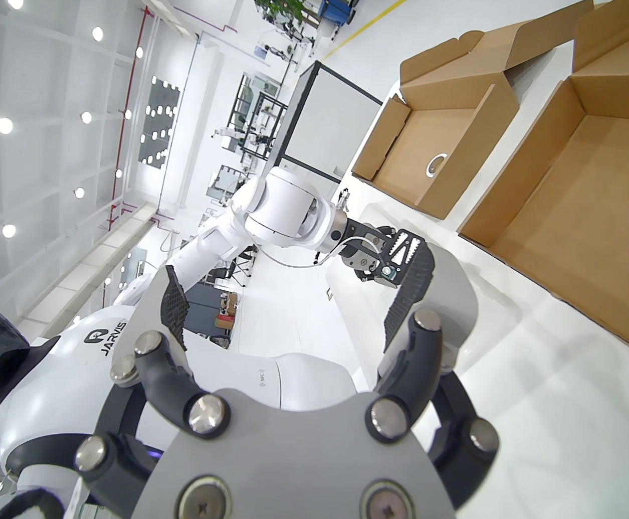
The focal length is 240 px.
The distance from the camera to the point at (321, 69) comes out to 0.89 m.
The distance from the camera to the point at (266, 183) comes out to 0.32 m.
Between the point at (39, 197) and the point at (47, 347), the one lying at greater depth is the point at (39, 197).
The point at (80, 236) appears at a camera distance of 4.49 m.
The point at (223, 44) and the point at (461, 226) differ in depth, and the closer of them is the point at (461, 226).
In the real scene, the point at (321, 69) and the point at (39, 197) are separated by 4.92 m, point to point.
